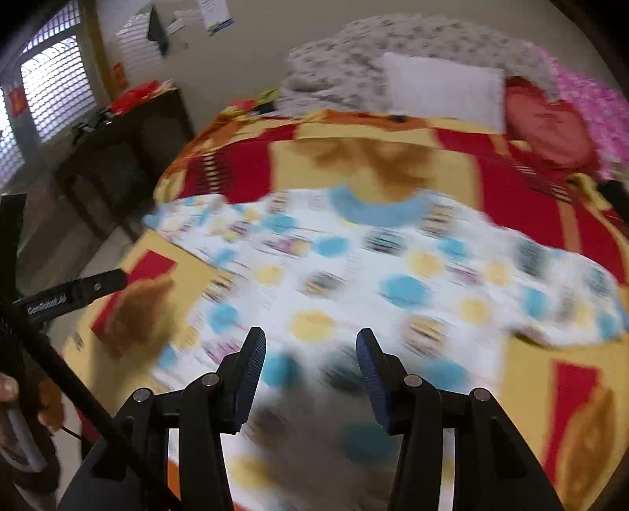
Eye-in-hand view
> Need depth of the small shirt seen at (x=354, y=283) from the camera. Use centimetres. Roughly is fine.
19 centimetres
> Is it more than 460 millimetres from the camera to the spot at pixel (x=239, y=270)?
no
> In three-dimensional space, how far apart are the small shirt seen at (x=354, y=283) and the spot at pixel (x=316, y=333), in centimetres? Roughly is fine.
5 centimetres
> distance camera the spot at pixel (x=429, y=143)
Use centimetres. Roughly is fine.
32 centimetres
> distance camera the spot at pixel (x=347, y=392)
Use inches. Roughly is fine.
6 inches
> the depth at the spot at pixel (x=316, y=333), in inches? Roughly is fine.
7 inches
